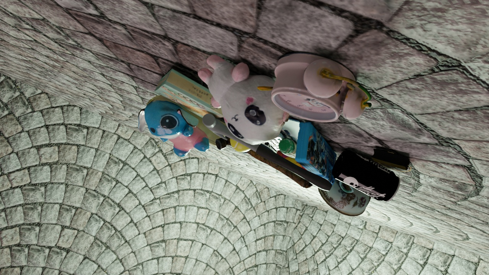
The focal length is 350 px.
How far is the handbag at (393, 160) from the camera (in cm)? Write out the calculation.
Opposite edges: (371, 156), (410, 168)
True span ≈ 9.5 cm
Span in the image = √((410 - 371)² + (168 - 156)²) = 41 px
Distance from the camera = focal length · true span / span in the image = 350 · 9.5 / 41 = 81.1 cm
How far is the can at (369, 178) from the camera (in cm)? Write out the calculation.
Opposite edges: (336, 160), (396, 191)
True span ≈ 16.8 cm
Span in the image = √((396 - 336)² + (191 - 160)²) = 68 px
Distance from the camera = focal length · true span / span in the image = 350 · 16.8 / 68 = 86.5 cm
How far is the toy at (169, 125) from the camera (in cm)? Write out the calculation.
Opposite edges: (144, 108), (207, 150)
True span ≈ 20.0 cm
Span in the image = √((207 - 144)² + (150 - 108)²) = 76 px
Distance from the camera = focal length · true span / span in the image = 350 · 20.0 / 76 = 92.1 cm
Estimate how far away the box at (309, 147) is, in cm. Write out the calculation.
Opposite edges: (285, 122), (334, 180)
True span ≈ 18.7 cm
Span in the image = √((334 - 285)² + (180 - 122)²) = 76 px
Distance from the camera = focal length · true span / span in the image = 350 · 18.7 / 76 = 86.1 cm
